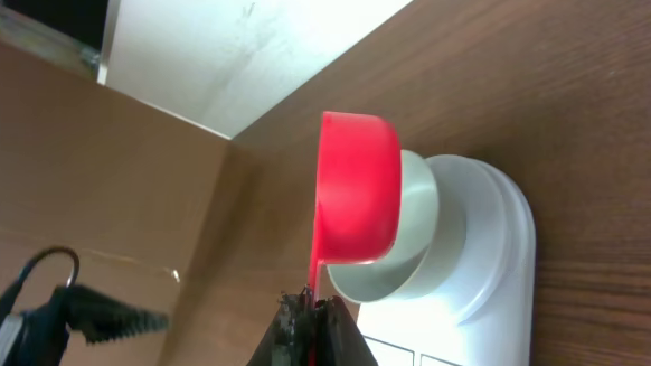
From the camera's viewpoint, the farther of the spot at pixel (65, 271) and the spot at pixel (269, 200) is the spot at pixel (65, 271).
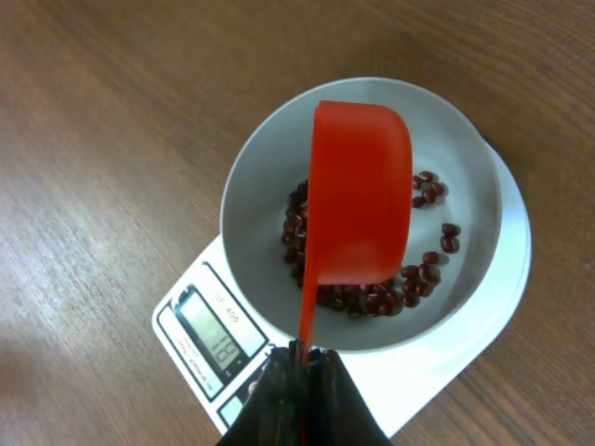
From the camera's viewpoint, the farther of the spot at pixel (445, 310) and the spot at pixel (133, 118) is the spot at pixel (133, 118).
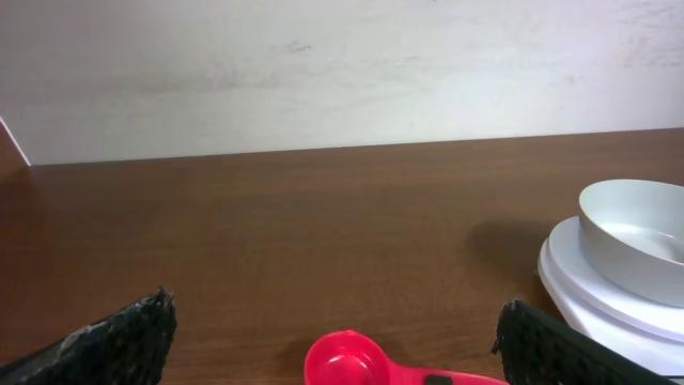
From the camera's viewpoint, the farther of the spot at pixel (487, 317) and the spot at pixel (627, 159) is the spot at pixel (627, 159).
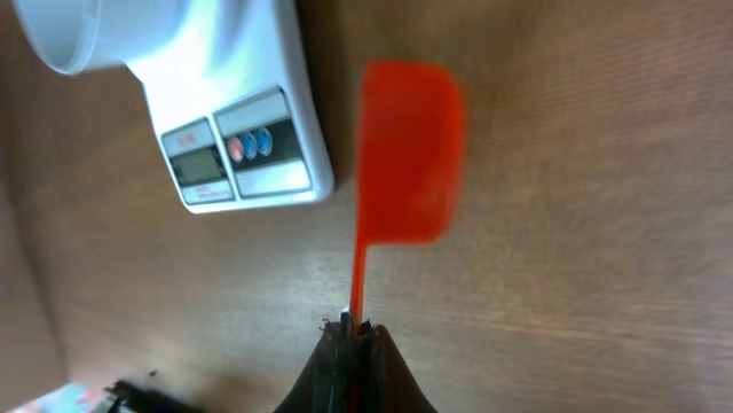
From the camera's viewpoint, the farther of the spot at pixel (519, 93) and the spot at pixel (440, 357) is the spot at pixel (440, 357).
